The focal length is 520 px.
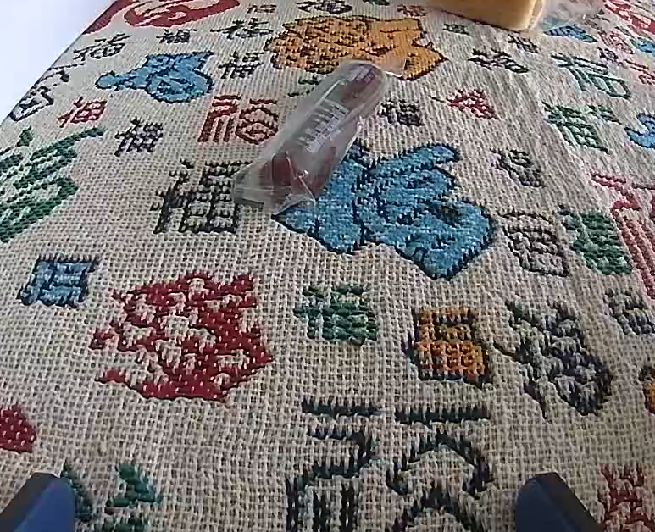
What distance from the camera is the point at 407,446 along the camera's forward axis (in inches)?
4.51

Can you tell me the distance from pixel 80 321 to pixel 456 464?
106 mm

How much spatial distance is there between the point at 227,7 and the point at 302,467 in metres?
0.289

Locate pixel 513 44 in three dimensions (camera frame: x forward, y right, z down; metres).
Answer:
(0.285, 0.114, -0.137)

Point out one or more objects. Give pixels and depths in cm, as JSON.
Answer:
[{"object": "woven tablecloth", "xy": [369, 339], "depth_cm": 13.5}]

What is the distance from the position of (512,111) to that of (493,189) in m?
0.065

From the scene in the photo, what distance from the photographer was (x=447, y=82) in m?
0.236

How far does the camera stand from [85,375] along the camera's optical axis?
122mm

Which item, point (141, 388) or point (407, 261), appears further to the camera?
point (407, 261)

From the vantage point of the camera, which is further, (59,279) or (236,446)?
(59,279)

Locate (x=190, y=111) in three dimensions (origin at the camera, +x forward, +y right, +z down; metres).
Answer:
(0.209, -0.057, -0.066)

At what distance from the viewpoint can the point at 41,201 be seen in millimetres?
168

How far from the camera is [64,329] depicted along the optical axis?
0.131 meters

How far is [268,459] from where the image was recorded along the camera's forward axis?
11.1 cm

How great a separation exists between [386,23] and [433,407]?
0.802 feet

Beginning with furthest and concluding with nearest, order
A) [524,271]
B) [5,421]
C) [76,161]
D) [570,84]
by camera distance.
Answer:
[570,84] > [76,161] > [524,271] > [5,421]

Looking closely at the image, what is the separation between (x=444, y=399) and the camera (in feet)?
0.404

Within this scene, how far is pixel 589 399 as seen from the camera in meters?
0.123
